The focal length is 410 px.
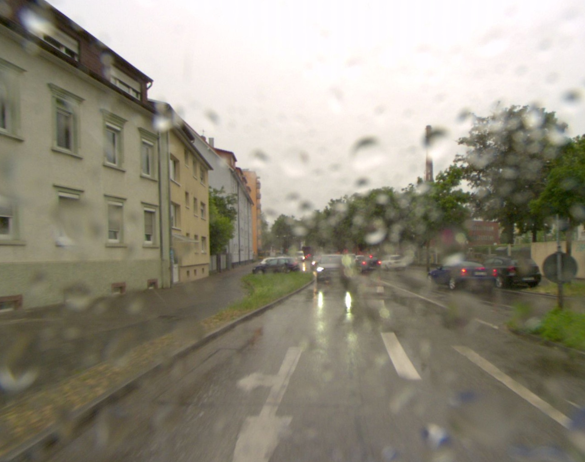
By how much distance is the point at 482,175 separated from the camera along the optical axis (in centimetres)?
3202

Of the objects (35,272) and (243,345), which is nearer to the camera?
(243,345)

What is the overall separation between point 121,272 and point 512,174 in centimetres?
2537

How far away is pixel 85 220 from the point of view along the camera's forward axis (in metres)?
16.5

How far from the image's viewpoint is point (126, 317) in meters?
11.9

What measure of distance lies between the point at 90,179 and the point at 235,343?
39.7 feet

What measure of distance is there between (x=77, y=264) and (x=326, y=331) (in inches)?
451

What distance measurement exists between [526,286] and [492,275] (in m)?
4.03

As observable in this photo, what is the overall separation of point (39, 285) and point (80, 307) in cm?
148

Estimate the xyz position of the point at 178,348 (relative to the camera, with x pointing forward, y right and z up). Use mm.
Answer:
(7376, -2035, -2128)

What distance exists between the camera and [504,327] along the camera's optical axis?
8.32 m

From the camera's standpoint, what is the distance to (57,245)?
1505 centimetres

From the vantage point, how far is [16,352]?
780cm

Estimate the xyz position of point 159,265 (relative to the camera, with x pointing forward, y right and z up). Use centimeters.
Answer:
(2129, -671, -183)

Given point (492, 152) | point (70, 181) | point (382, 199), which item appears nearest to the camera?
point (70, 181)

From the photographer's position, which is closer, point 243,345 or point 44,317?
point 243,345

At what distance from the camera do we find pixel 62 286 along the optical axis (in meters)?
15.1

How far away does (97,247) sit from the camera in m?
17.1

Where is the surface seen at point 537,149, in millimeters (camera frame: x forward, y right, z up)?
(29085, 17428, 5676)

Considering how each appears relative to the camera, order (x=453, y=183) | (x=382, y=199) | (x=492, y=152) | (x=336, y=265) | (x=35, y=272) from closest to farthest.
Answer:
1. (x=35, y=272)
2. (x=336, y=265)
3. (x=453, y=183)
4. (x=492, y=152)
5. (x=382, y=199)

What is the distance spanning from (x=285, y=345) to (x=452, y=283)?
1132 centimetres

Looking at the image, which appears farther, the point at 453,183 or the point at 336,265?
the point at 453,183

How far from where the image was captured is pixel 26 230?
1391 centimetres
